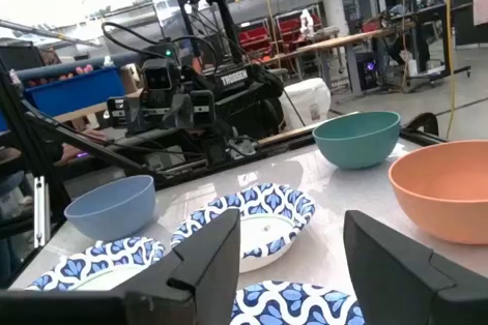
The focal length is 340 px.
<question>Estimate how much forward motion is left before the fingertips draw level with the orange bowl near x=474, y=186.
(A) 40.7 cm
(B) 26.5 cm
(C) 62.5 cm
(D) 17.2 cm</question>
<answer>B</answer>
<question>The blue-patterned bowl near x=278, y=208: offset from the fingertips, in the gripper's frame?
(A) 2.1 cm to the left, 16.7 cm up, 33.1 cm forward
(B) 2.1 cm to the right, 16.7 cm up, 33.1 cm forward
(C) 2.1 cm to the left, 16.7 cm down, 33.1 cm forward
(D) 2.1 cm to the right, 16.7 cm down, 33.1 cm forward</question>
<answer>D</answer>
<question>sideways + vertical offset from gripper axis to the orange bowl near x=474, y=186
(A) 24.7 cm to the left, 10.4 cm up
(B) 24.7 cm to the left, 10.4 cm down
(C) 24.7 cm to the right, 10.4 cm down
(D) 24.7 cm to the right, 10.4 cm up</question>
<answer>C</answer>
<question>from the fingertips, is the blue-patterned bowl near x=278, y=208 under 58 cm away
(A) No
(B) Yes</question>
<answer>B</answer>
